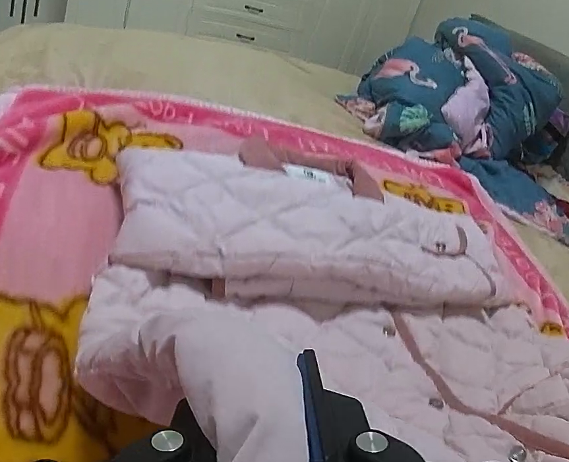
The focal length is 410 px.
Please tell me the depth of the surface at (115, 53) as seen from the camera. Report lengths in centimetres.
106.8 cm
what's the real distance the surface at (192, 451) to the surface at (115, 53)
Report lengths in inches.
49.3 in
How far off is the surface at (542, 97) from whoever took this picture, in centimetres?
107.7 cm
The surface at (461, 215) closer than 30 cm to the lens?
no
